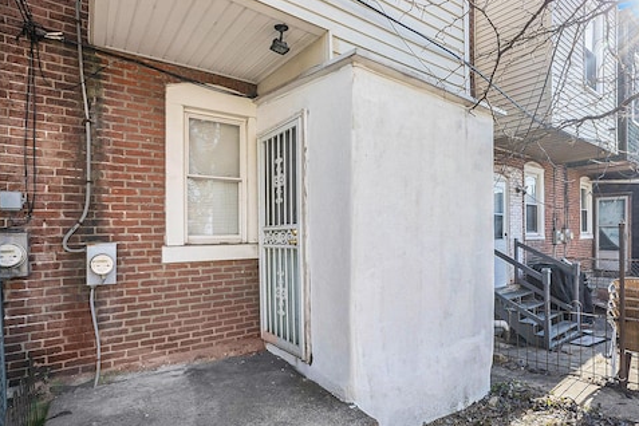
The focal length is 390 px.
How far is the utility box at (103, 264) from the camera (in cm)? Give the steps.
Endpoints: (101, 242), (101, 285)
Physical size ≈ 37.8 cm
Size in the image = 285 - 242 = 43 px
Distance = focal length · physical size / size in the image = 390 · 37.8 / 43 = 342.8 cm
